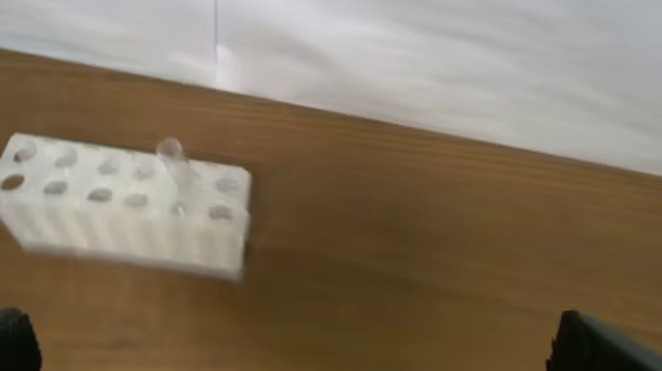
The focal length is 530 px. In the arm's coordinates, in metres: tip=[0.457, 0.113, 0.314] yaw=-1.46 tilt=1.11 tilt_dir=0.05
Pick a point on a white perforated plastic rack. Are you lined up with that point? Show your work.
White perforated plastic rack: pixel (93, 200)
Going straight down, the gripper lands: below the image
Error right in the image ≈ -0.119 m
Error up in the image ≈ 0.170 m
Image right, in the arm's axes = (cos(yaw), sin(yaw)) = (cos(-1.46), sin(-1.46)) = (0.111, -0.994)
Image up, in the arm's axes = (-sin(yaw), cos(yaw)) = (0.994, 0.111)
Move = error right × image right + error up × image up = -0.119 × (0.111, -0.994) + 0.170 × (0.994, 0.111) = (0.156, 0.137) m
Target = tip + move = (0.457, 0.113) + (0.156, 0.137) = (0.613, 0.250) m
Length of the move = √(0.156² + 0.137²) = 0.208 m
Lined up (within 0.02 m)? 0.208 ≥ 0.02, so no
